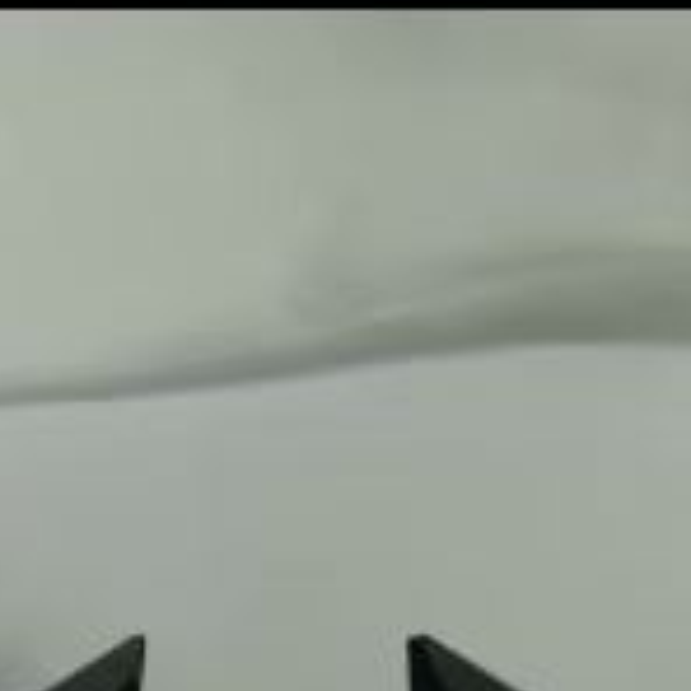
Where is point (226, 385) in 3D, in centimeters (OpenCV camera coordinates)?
(-3.8, 1.3, 34.3)

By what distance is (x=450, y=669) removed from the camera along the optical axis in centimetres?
17.3

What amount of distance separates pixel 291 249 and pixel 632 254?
10.3cm

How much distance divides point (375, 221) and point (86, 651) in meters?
0.194

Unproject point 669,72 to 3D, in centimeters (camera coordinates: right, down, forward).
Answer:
(7.5, -6.3, 26.3)

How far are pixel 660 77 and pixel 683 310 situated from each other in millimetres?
55

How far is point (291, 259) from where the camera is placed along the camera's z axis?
0.327m

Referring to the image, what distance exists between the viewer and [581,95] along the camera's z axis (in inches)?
10.80

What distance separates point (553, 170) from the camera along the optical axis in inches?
11.00

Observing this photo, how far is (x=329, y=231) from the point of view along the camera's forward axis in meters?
0.318

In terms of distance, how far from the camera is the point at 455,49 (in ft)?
0.956

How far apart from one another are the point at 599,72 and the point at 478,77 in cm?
3.2

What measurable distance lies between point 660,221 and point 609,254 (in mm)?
14

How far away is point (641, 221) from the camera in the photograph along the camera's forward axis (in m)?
0.269

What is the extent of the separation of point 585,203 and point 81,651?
0.788ft

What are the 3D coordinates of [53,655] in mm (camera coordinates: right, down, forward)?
(-110, 117, 389)

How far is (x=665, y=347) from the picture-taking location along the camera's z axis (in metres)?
0.269

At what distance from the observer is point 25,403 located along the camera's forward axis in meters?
0.388
